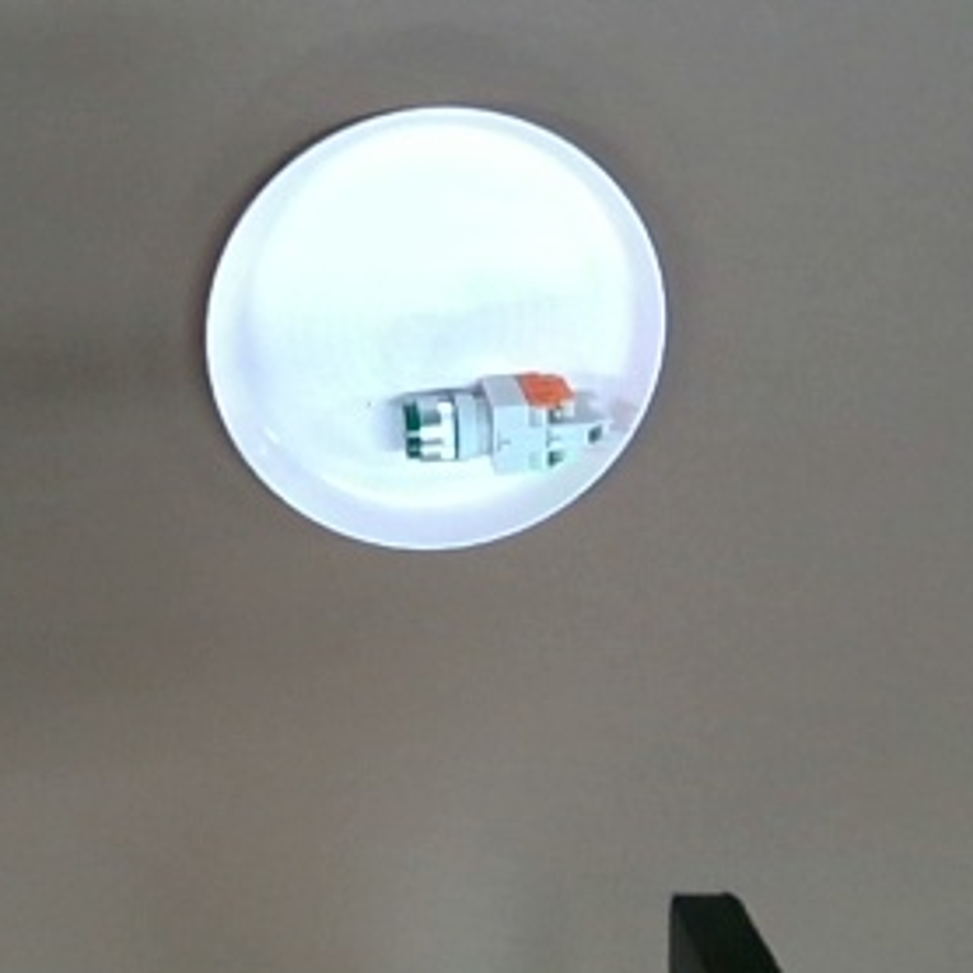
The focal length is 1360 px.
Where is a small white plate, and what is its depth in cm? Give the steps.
Position in the image: (442, 246)
Endpoints: (208, 329), (663, 329)
Span in the image = 663 − 208 = 455 px
Actual span ≈ 18.6 cm
Depth = focal length × actual span ÷ span in the image = 1360 × 18.6 ÷ 455 = 55.6 cm
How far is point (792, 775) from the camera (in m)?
0.656
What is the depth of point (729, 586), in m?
0.616
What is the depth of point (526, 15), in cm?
51.9
